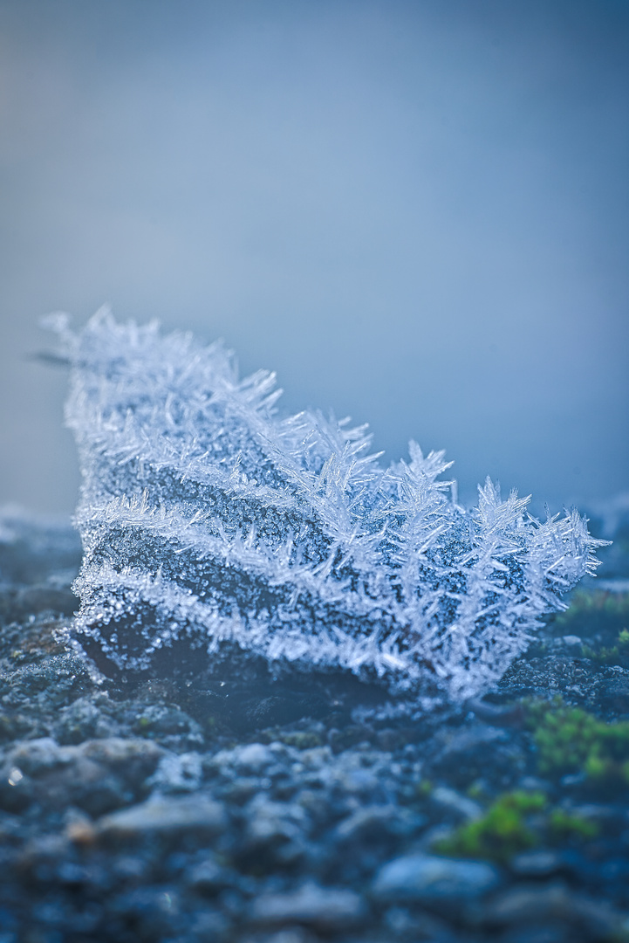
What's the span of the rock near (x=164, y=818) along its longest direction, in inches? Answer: 0.4
